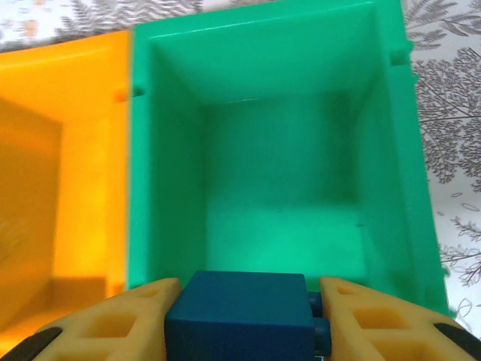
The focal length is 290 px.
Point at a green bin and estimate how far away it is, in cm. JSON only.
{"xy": [169, 165], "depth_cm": 14.6}
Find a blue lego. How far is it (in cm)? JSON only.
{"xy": [239, 314], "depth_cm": 7.1}
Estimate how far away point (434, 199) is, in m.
0.173
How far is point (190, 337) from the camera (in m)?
0.070
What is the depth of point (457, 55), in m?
0.183
